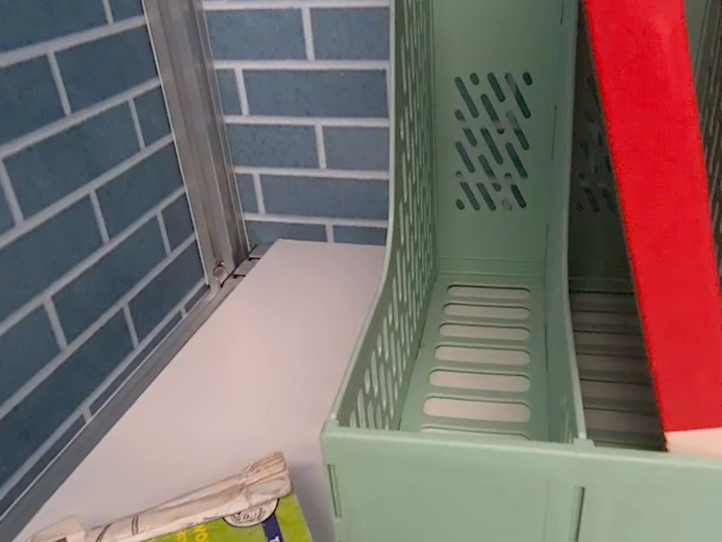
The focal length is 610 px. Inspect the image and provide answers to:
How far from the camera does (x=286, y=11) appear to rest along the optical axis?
46.9 centimetres

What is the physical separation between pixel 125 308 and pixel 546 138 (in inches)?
12.50

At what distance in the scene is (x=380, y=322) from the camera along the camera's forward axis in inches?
10.14

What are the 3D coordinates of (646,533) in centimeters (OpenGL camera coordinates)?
(8.8, -7.6, -17.9)

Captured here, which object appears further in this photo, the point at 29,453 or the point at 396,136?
the point at 29,453

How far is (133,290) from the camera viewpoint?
0.473 m

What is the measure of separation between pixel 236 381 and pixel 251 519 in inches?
5.72

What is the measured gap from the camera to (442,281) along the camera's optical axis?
0.435m

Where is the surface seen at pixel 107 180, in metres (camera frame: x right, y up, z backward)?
(-0.170, 0.057, -0.441)

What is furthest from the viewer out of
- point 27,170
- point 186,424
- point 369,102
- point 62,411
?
point 369,102

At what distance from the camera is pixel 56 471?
0.394 m

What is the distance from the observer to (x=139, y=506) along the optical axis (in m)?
0.304

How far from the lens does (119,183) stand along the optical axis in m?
0.453

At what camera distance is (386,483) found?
198 millimetres

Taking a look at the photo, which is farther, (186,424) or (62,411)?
(62,411)

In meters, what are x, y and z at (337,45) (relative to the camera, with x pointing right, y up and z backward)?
(-0.015, 0.158, -0.468)

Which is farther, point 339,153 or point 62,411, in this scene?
point 339,153

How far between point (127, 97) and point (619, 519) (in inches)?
16.09

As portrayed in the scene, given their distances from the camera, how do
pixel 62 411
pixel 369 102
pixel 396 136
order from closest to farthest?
pixel 396 136
pixel 62 411
pixel 369 102

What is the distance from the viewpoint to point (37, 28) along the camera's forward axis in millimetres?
380

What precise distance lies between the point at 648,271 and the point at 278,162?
1.363ft

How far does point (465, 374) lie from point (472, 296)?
8.0 cm

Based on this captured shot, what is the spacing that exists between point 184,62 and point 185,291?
172 mm
